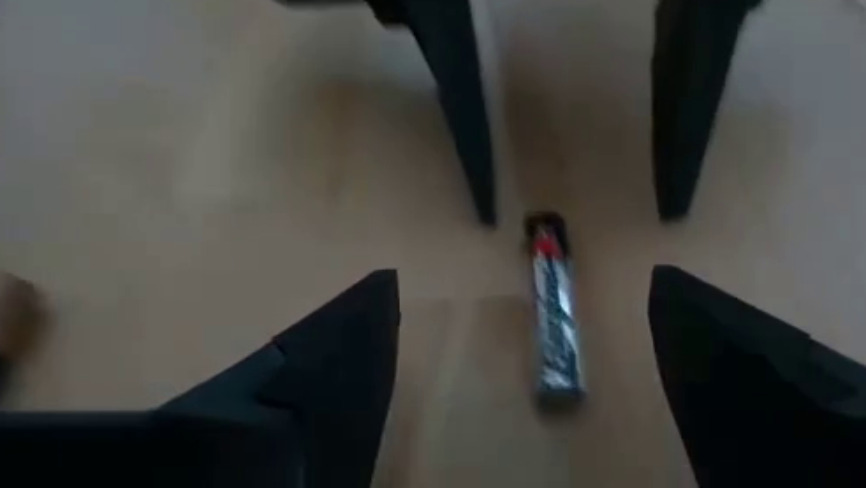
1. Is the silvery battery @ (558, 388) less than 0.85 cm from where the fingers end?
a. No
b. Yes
a. No
